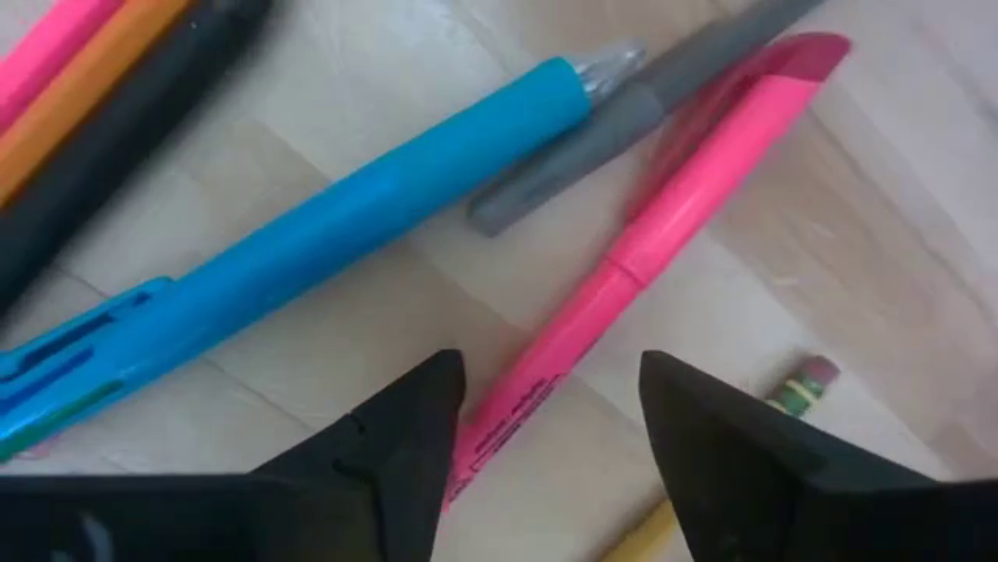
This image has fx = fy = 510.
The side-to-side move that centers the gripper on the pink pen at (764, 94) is 3.8 cm to the right.
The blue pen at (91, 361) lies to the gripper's left.
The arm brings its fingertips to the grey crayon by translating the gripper 1.5 cm to the right, 5.3 cm up and 0.1 cm forward.
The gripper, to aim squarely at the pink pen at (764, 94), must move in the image up.
